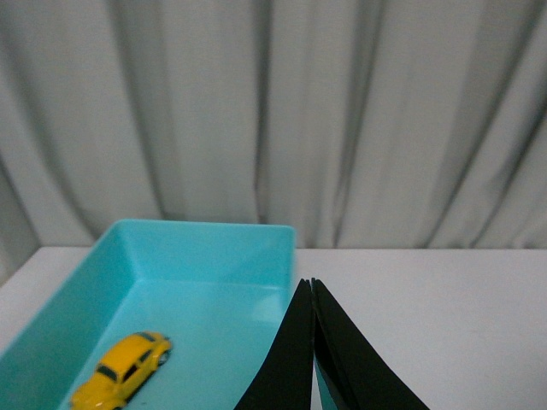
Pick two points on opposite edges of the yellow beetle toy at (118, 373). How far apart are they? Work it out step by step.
True span ≈ 4.9 cm
Endpoints: (101, 358), (137, 390)
Span in pixels = sqrt((137 - 101)^2 + (390 - 358)^2) = 48 px
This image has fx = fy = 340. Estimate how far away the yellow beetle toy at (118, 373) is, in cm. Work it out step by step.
Distance from the camera = focal length * true span / span in pixels = 340 * 4.9 / 48 = 34.7 cm
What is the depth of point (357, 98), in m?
0.43
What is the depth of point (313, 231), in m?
0.55
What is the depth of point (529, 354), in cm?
40.1
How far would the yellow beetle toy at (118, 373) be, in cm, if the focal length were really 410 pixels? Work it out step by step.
Distance from the camera = focal length * true span / span in pixels = 410 * 4.9 / 48 = 41.9 cm
